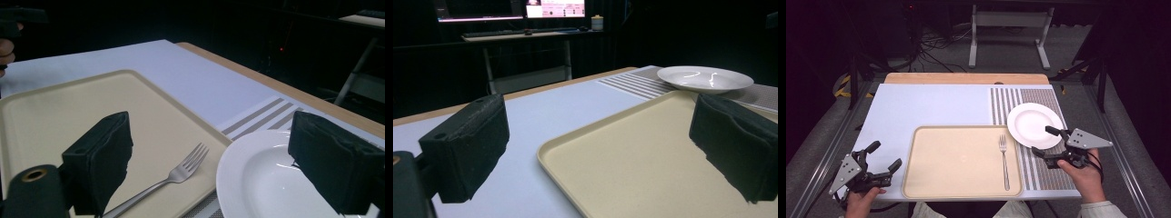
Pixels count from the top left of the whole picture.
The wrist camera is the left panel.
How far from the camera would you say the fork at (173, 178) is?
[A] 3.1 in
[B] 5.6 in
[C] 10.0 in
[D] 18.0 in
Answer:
C
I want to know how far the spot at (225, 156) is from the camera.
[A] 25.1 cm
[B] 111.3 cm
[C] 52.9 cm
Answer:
A
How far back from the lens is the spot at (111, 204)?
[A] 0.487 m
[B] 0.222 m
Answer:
B
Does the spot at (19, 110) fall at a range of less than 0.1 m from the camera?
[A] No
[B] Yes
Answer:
A
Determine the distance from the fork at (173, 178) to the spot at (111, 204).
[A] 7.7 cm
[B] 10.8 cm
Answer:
A
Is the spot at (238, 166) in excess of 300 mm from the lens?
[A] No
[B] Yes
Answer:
A
